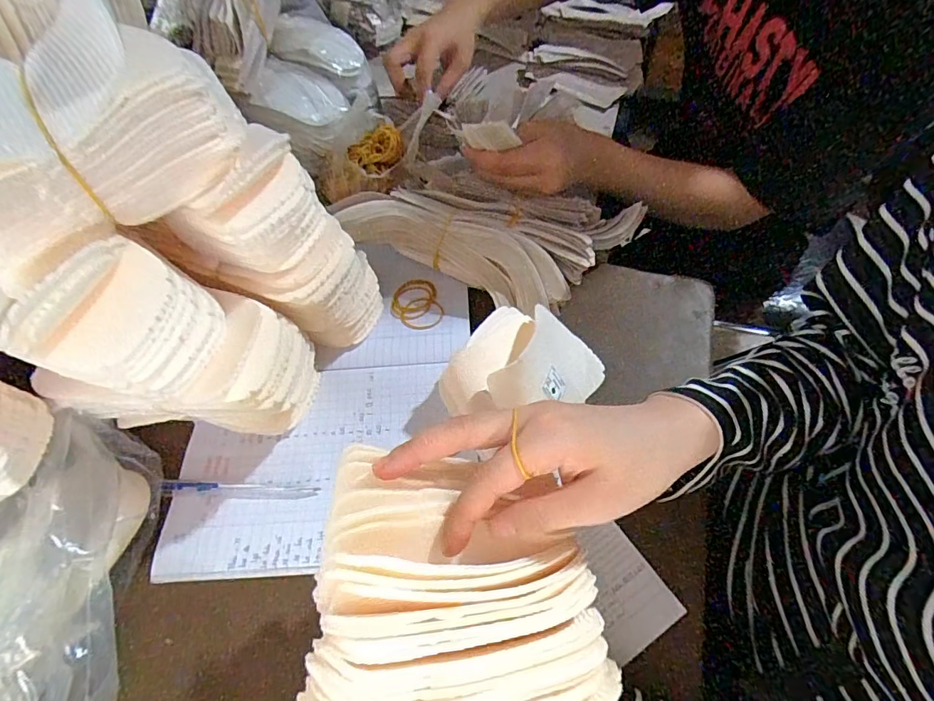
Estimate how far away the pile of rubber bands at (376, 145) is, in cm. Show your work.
Edge pixels: (358, 166), (401, 132)
Physical span ≈ 6.2 cm
Span in the image = √((401 − 358)² + (166 − 132)²) = 55 px
Focal length ≈ 470 px
Depth = focal length × physical span / span in the image = 470 × 6.2 / 55 = 53.0 cm
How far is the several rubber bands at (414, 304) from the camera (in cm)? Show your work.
Edge pixels: (390, 308), (443, 308)
Physical span ≈ 5.4 cm
Span in the image = 443 − 390 = 53 px
Depth = focal length × physical span / span in the image = 470 × 5.4 / 53 = 47.9 cm
